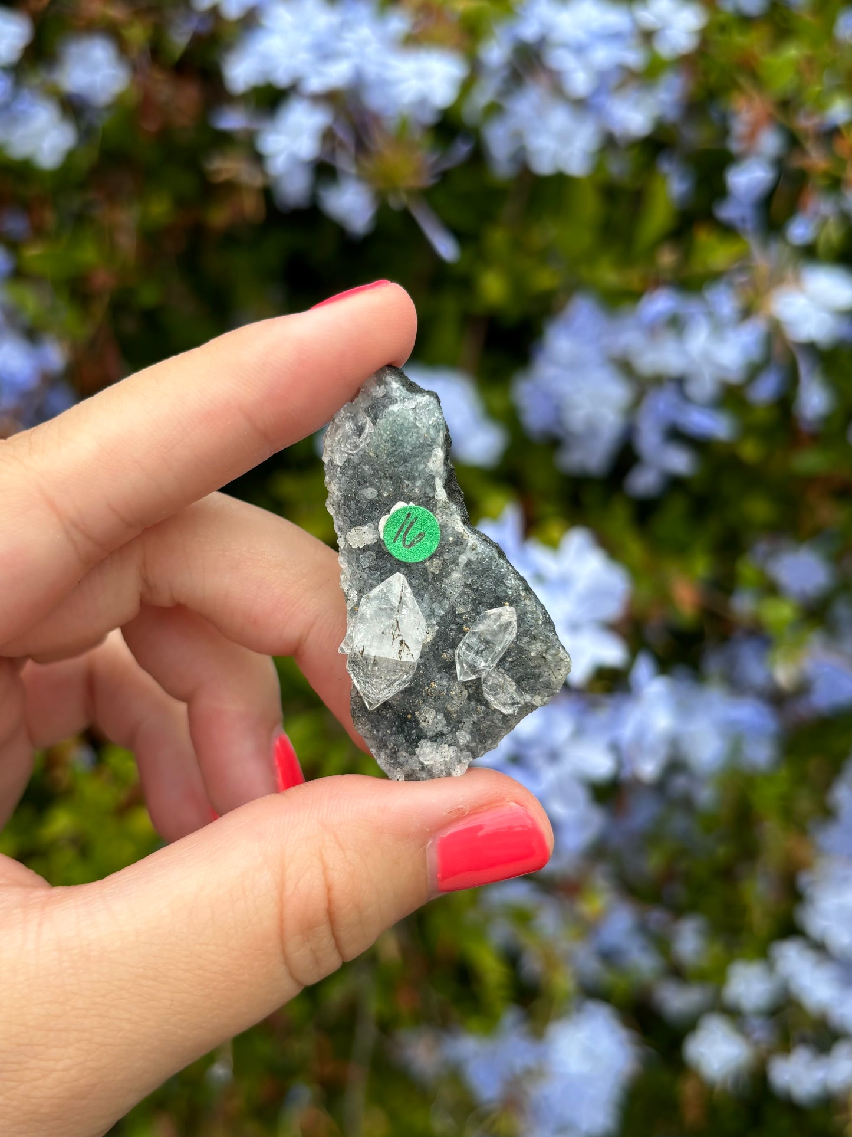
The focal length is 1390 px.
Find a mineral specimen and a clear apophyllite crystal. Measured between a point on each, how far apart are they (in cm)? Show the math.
Mineral specimen: pixel (425, 592), depth ≈ 16.7 cm
Clear apophyllite crystal: pixel (385, 640), depth ≈ 16.2 cm
Gap in the image plane ≈ 0.7 cm
Depth gap = 16.7 - 16.2 = 0.5 cm
Distance = sqrt(gap in the image plane^2 + depth gap^2) = sqrt(0.7^2 + 0.5^2) = 0.9 cm
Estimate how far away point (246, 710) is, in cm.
20.9
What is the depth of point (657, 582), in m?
0.243
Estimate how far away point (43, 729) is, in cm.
22.0
